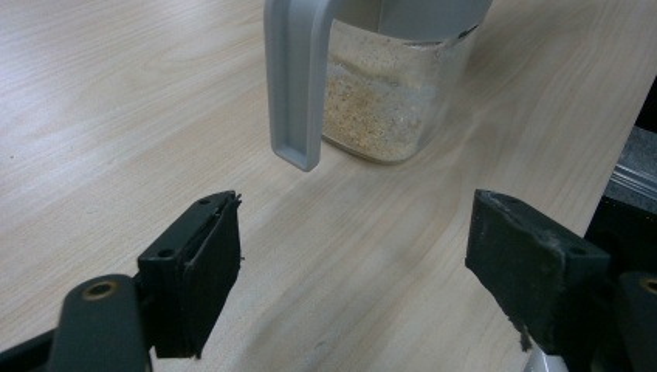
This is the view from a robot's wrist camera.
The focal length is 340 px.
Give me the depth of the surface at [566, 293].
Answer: 2.5 in.
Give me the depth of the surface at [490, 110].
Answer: 8.1 in.
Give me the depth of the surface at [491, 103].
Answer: 8.2 in.
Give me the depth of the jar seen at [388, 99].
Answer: 5.6 in.
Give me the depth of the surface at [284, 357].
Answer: 4.6 in.
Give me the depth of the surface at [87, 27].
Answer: 9.9 in.
